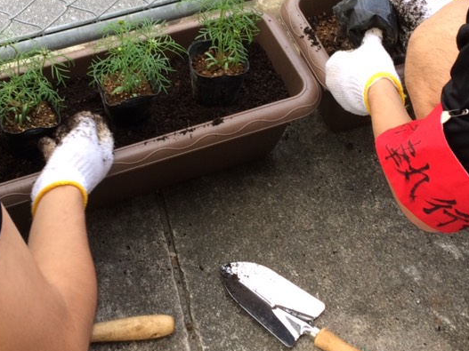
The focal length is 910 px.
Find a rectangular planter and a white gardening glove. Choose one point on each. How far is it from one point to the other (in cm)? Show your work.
Rectangular planter: pixel (196, 138), depth ≈ 117.5 cm
White gardening glove: pixel (76, 156), depth ≈ 109.2 cm
Difference in the image plane ≈ 14.6 cm
Depth difference = 117.5 - 109.2 = 8.3 cm
Distance = √(difference in the image plane² + depth difference²) = √(14.6² + 8.3²) = 16.8 cm
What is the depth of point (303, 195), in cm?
132.7
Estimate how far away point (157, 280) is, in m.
1.24
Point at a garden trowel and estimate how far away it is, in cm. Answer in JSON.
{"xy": [298, 320], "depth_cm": 117.7}
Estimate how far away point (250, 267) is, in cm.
122.1
